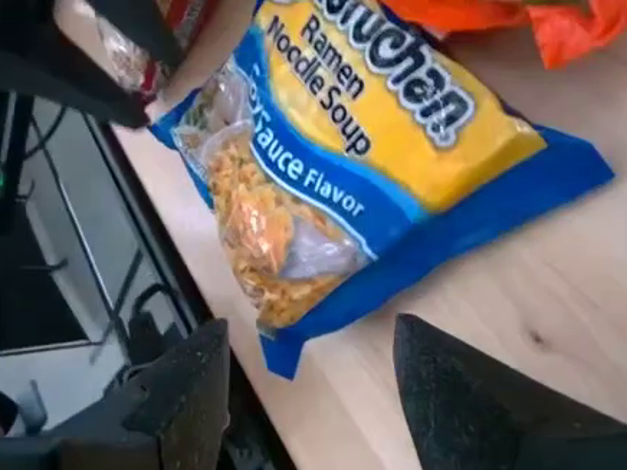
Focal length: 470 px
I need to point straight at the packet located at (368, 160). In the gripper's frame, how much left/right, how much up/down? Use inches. Right by 0.8 in, up by 1.3 in.
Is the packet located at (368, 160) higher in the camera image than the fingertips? Yes.
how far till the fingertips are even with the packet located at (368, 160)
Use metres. 0.050 m.
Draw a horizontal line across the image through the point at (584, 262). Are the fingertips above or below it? Below.
